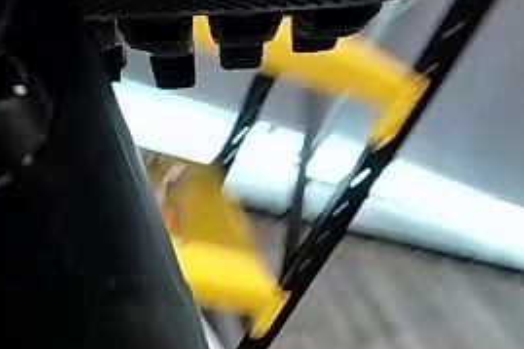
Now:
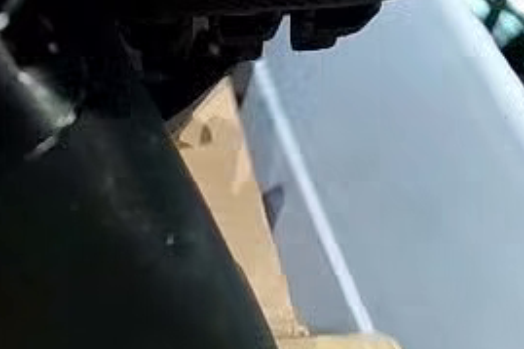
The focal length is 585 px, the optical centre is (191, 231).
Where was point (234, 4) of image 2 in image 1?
on the gripper
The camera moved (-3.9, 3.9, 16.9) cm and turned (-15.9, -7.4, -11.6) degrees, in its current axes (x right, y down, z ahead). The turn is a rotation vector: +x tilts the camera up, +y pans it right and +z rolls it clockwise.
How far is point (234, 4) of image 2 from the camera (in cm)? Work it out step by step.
Match in image 1: it moves with the camera, so can't triangulate
Depth by eye: about 6.1 cm
